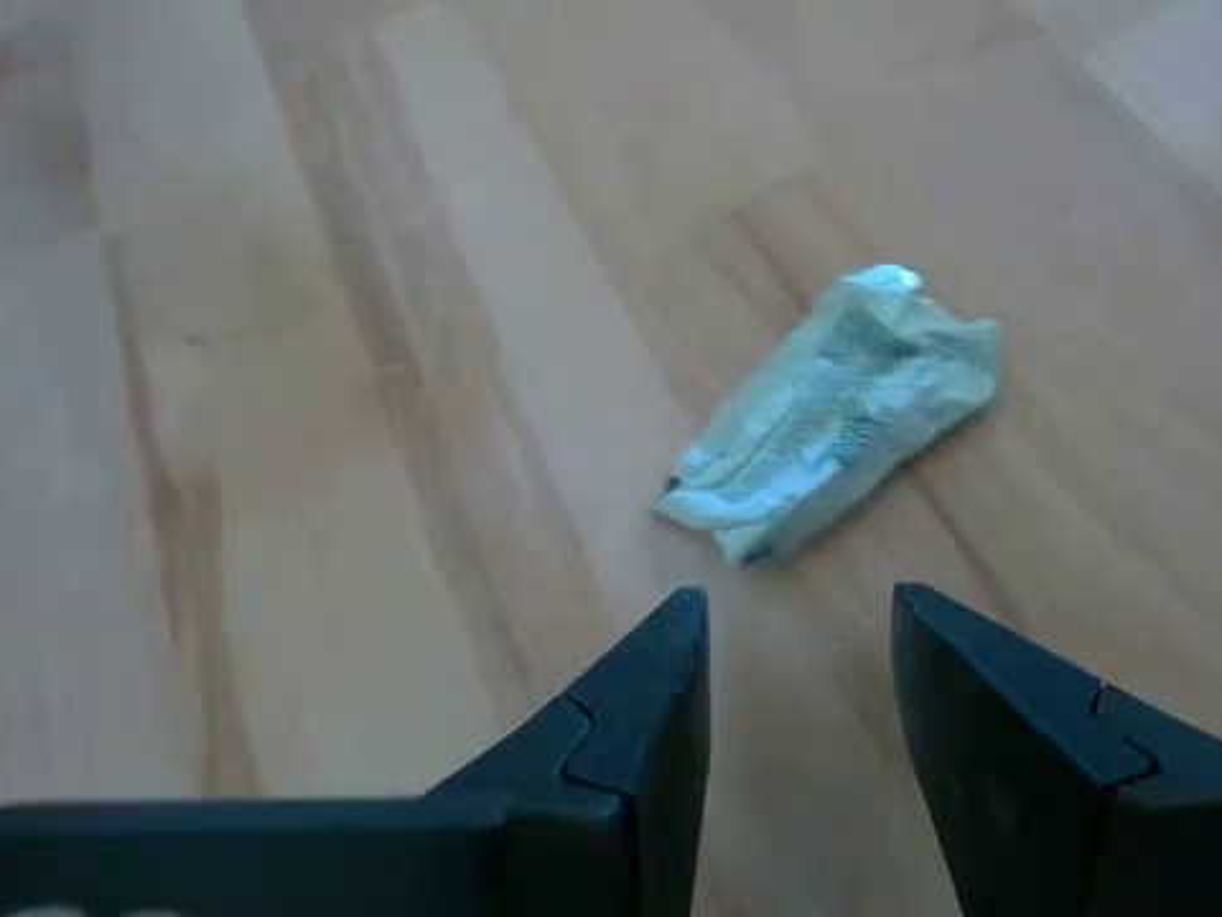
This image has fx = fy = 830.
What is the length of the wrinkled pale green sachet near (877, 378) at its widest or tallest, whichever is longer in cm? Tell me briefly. Looks like 5.4 centimeters.
